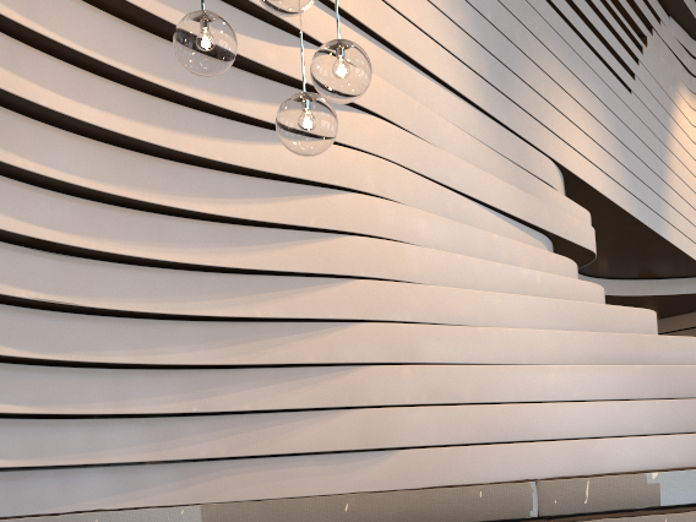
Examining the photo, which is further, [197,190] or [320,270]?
[320,270]

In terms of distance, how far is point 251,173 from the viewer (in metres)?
4.33

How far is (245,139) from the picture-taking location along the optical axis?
4256 mm

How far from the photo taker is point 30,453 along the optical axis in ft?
12.7

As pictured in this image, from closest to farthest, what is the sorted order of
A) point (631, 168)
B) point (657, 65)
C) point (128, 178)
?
point (128, 178) < point (631, 168) < point (657, 65)

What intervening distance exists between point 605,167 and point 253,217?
4.38 m

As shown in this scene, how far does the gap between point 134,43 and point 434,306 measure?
1.72 meters

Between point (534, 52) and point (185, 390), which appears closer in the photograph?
point (185, 390)

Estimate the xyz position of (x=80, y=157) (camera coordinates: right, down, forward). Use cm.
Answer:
(-87, -33, 373)

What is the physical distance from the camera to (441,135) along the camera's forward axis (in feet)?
17.7

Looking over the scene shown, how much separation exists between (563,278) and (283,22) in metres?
2.24

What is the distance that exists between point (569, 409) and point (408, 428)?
0.87 meters

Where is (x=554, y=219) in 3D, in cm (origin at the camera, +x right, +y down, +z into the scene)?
(124, -25, 654)

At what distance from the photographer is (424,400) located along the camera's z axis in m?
4.60

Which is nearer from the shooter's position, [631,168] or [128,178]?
[128,178]

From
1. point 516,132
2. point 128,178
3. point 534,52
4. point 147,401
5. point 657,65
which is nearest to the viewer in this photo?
point 128,178

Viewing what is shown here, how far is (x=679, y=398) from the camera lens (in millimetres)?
5515

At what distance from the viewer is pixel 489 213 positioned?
18.9ft

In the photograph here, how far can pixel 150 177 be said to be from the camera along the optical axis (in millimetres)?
3977

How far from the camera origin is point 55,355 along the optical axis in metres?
3.82

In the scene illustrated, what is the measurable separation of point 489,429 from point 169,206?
1.71 metres

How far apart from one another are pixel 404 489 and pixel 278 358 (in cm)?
77

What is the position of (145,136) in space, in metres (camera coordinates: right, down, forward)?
(-0.69, -0.41, 3.88)
